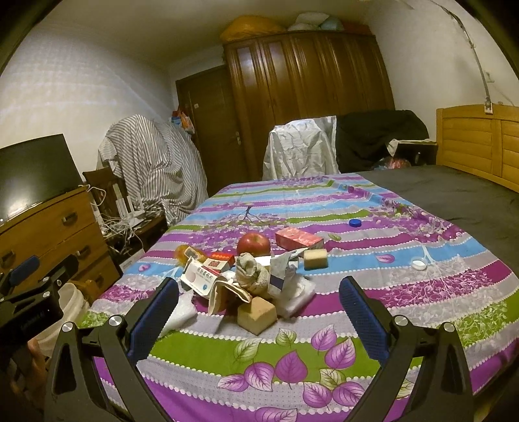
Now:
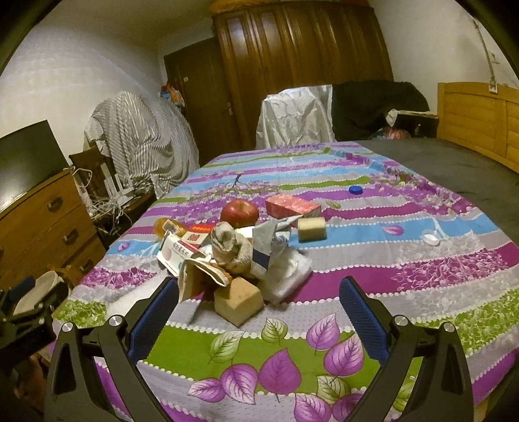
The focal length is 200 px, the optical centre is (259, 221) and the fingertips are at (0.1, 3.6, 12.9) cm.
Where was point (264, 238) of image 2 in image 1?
[280, 266]
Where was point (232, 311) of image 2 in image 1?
[253, 322]
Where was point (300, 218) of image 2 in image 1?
[306, 250]
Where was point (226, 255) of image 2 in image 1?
[248, 279]
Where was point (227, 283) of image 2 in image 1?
[249, 301]
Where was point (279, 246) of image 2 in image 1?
[290, 273]
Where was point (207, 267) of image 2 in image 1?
[234, 288]
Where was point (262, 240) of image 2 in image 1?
[278, 268]
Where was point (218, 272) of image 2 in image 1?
[243, 292]
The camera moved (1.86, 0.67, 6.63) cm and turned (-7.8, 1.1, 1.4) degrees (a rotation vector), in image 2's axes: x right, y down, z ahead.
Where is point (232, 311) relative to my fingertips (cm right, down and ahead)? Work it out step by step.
Match in image 1: (253, 322)
Lens distortion: too large to triangulate
Estimated depth ~ 19.5 cm
Right of the camera ~ -2.9 cm
Down from the camera ~ 9.6 cm
Offset = (right, down, depth) - fingertips = (-2.9, 9.6, 19.5) - (0.1, 3.6, 12.9) = (-3.0, 6.0, 6.6) cm
Between the fingers? no
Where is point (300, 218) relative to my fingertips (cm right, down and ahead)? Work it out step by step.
Match in image 1: (306, 250)
Lens distortion: small
Without the rotation = (306, 250) rotated by (7.8, -1.1, -1.4) degrees = (302, 221)
Disparity in y = 221 - 218 = 3 px, too small to triangulate
Estimated depth ~ 35.5 cm
Right of the camera = (x - centre x) * depth / focal length = (300 - 259) * 35.5 / 200 = 7.3 cm
Down from the camera = (y - centre y) * depth / focal length = (218 - 221) * 35.5 / 200 = -0.5 cm
Offset = (right, down, depth) - fingertips = (7.3, -0.5, 35.5) - (0.1, 3.6, 12.9) = (7.2, -4.1, 22.6) cm
Between the fingers? no
